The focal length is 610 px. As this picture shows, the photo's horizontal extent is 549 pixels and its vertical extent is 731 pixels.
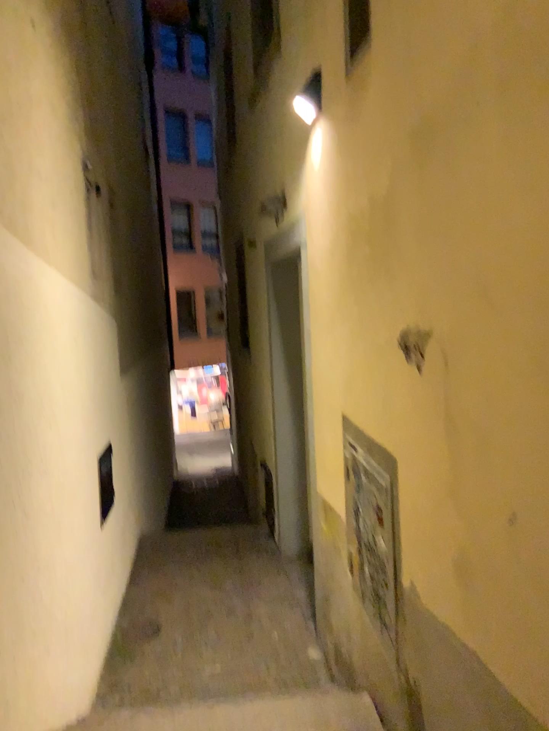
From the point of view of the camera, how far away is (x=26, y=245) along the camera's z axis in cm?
257

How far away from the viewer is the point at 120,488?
191 inches

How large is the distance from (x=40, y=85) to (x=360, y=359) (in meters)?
2.12

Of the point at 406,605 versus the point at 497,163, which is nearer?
the point at 497,163

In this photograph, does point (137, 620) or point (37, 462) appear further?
point (137, 620)

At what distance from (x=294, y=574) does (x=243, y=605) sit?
0.56 m

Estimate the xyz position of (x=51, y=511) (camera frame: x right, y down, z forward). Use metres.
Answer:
(-1.04, 0.72, 2.86)

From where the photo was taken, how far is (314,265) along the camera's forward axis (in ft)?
11.3

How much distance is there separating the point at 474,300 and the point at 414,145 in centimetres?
58

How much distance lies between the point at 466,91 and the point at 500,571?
108 cm

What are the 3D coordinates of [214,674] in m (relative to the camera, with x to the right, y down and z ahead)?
(-0.38, 2.05, 3.93)

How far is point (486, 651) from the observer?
144 cm

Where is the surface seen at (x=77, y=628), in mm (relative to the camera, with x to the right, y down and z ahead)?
(-1053, 1455, 3260)

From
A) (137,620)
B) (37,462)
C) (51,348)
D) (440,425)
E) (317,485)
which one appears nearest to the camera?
(440,425)

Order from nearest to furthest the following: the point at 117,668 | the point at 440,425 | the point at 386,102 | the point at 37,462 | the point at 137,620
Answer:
the point at 440,425 < the point at 386,102 < the point at 37,462 < the point at 117,668 < the point at 137,620

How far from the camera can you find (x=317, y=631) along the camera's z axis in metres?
3.73

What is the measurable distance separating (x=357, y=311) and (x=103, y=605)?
284cm

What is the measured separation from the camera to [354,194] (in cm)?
248

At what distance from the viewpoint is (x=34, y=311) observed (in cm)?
264

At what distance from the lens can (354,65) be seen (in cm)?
232

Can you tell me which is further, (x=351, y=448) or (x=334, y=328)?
(x=334, y=328)

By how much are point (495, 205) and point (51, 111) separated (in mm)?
2710

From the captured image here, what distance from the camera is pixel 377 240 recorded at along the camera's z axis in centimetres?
219
